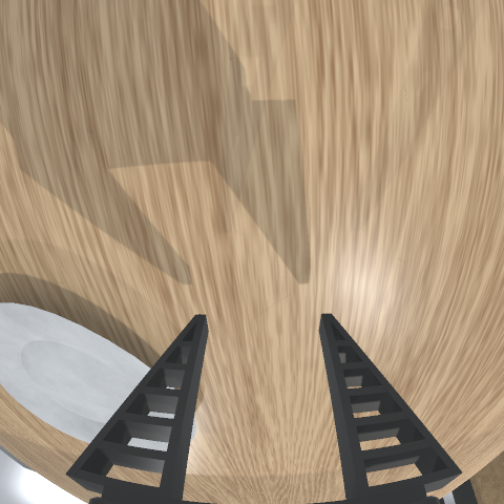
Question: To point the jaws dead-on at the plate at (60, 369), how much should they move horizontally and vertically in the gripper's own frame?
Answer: 16.1 centimeters to the left / 7.7 centimeters down

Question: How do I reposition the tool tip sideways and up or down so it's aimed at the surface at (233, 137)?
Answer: 1.2 centimeters to the left / 8.2 centimeters up

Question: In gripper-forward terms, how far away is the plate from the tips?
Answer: around 1.5 centimeters

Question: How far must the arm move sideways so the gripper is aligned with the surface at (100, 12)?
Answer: 6.8 centimeters to the left

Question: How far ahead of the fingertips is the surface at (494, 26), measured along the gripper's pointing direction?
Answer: around 1.8 centimeters

